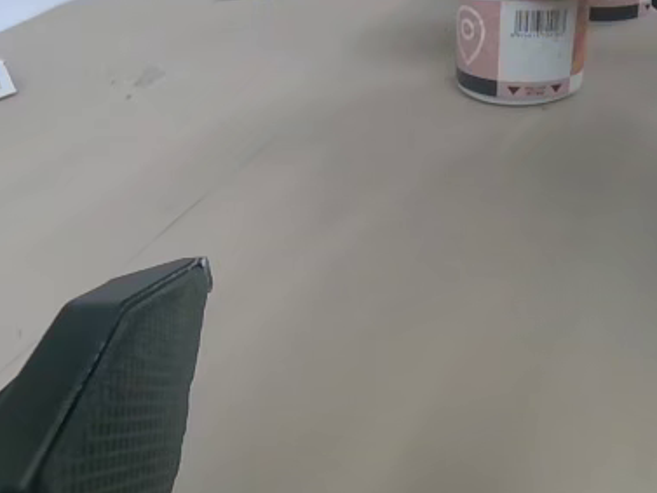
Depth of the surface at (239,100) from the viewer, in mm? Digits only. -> 433
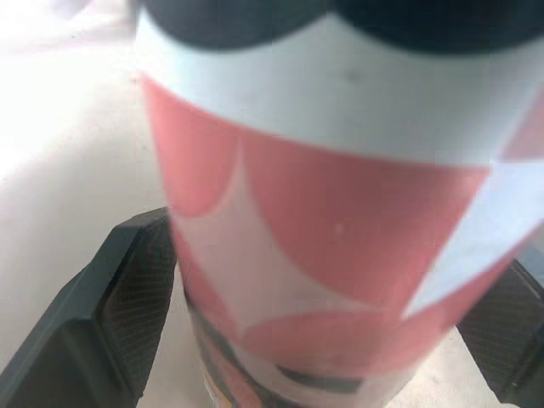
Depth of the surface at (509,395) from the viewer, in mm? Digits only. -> 61
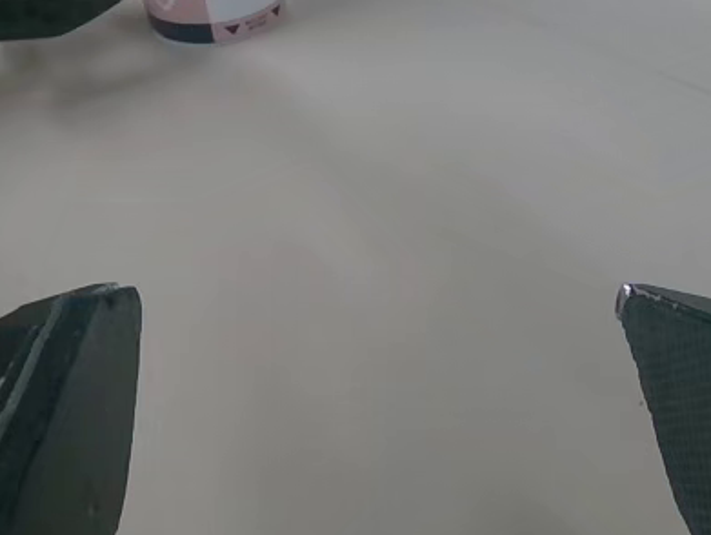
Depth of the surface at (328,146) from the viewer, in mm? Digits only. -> 271
